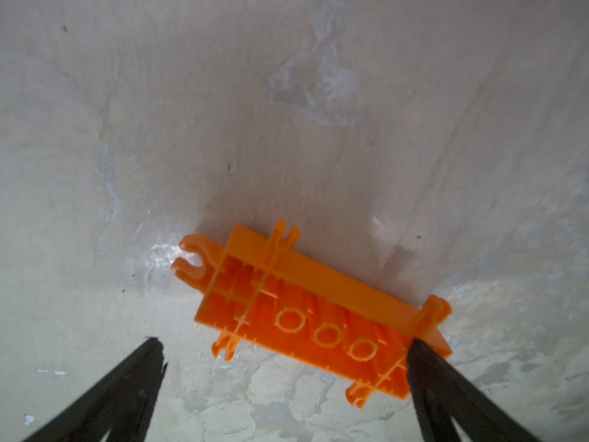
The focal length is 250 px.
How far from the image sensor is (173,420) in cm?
15.0

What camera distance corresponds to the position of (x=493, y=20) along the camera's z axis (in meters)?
0.078

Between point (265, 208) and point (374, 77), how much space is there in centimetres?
5.7

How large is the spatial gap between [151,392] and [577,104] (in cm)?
17.4

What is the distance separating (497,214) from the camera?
0.339 ft

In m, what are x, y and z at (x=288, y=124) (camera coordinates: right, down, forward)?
(-0.002, -0.032, 0.087)

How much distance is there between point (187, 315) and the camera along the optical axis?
118mm

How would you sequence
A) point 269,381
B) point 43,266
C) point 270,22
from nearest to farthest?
point 270,22 < point 43,266 < point 269,381

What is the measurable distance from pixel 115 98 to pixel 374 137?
0.089 meters

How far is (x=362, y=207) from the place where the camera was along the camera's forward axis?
0.327 feet

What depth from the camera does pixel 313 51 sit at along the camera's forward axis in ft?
0.257

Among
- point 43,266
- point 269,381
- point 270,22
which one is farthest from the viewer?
point 269,381

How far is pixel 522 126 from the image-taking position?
90 millimetres

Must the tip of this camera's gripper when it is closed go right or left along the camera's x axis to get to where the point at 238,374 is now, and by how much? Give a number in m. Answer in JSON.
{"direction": "left", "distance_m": 0.026}

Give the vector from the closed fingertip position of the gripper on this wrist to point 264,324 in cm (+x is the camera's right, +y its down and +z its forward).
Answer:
(-0.7, -1.2, 0.0)

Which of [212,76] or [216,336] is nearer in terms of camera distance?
[212,76]

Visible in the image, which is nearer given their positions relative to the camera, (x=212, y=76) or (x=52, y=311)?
(x=212, y=76)

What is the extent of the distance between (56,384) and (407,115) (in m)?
0.215

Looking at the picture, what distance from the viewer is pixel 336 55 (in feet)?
0.259

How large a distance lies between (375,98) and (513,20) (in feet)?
0.145

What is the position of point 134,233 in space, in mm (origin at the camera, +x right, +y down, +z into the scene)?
(-66, 5, 100)

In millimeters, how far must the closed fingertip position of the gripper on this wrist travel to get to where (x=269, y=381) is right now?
56

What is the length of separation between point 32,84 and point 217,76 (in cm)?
6.1

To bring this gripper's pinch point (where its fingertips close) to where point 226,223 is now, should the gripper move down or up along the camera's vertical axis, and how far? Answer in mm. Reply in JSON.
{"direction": "up", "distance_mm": 48}

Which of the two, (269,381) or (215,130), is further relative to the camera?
(269,381)

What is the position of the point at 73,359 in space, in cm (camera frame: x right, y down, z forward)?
(-11.7, 6.8, 12.7)

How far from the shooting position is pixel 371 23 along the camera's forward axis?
76 mm
